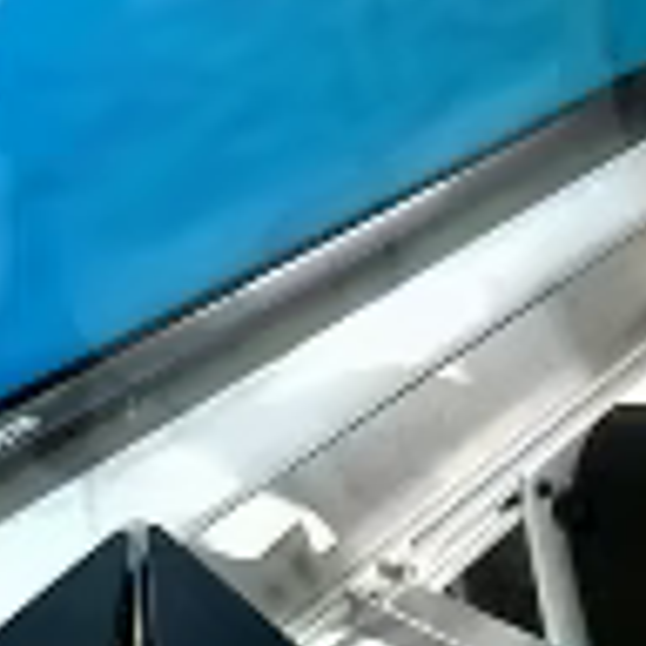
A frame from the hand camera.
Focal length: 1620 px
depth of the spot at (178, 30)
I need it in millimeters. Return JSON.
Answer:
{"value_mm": 554}
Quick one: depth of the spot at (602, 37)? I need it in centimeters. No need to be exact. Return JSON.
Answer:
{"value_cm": 78}
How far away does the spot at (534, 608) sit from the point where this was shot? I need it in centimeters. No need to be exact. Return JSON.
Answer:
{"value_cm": 70}
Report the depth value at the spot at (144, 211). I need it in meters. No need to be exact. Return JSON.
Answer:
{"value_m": 0.55}
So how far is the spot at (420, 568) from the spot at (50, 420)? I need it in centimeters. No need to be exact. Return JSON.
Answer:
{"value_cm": 17}
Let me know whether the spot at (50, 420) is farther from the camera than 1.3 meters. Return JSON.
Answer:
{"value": false}
